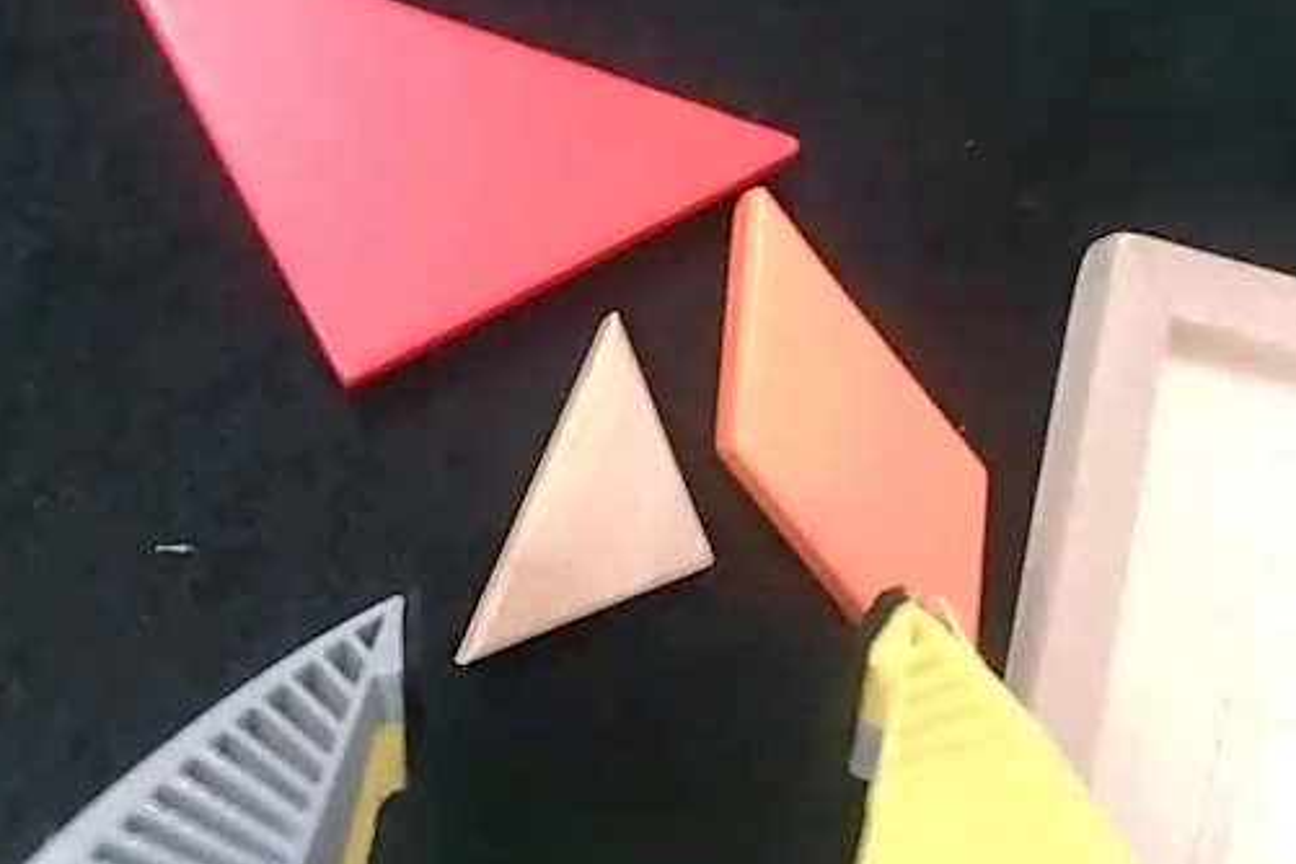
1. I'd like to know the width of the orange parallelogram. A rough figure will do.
3 centimeters
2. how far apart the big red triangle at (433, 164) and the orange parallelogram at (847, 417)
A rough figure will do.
7 centimeters
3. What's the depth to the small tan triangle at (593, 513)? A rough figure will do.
15 centimeters
